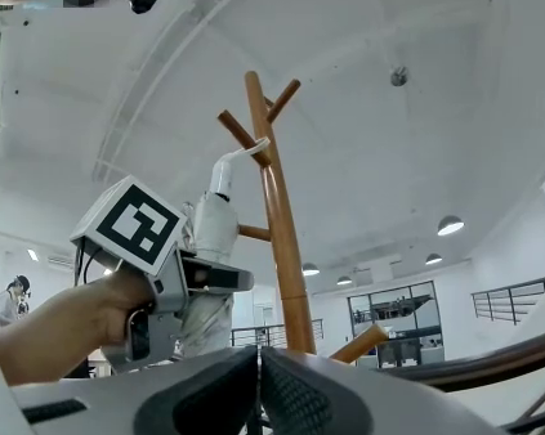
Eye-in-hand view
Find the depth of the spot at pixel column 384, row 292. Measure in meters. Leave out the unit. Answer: 6.168
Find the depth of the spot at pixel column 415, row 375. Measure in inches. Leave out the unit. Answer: 14.4
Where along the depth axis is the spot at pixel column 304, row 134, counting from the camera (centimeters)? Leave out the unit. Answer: 286.8
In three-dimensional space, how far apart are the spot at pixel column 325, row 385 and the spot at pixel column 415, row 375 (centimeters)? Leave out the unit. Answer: 61.0
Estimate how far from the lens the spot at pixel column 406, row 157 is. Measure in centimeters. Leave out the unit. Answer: 307.8
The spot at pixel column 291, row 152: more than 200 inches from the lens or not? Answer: no
